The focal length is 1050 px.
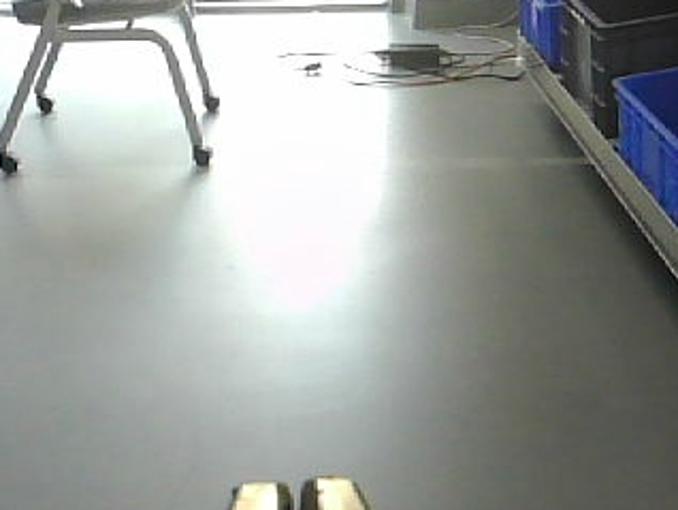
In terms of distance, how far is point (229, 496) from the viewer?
1589 mm

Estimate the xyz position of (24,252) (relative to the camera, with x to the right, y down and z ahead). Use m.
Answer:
(-0.701, -0.005, 2.334)

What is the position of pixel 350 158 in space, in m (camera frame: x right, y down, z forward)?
(0.031, -0.252, 2.794)

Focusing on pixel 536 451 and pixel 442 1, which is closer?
pixel 536 451

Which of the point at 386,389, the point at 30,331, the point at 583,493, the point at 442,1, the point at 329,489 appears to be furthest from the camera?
the point at 442,1

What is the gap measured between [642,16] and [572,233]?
0.542 metres

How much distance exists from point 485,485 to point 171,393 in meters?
0.571

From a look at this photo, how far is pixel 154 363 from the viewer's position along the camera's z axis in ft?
6.307

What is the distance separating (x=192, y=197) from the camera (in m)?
2.597

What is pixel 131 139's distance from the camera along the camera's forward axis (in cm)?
293.9

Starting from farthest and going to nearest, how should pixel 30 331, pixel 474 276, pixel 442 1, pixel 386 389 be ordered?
pixel 442 1 > pixel 474 276 > pixel 30 331 > pixel 386 389

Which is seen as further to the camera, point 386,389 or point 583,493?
point 386,389

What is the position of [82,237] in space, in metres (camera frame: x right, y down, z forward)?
(-0.587, -0.039, 2.397)

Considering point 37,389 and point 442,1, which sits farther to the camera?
point 442,1

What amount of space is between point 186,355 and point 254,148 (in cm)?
105.2

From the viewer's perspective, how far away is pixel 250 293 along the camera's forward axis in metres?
2.157

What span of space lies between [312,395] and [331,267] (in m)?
0.478

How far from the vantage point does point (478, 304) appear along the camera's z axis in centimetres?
210.2

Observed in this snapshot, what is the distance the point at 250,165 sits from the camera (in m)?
2.773

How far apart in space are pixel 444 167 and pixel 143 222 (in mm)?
792

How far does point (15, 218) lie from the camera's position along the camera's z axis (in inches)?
98.23

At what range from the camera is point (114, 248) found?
2341 mm

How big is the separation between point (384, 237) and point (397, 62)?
134.2 centimetres
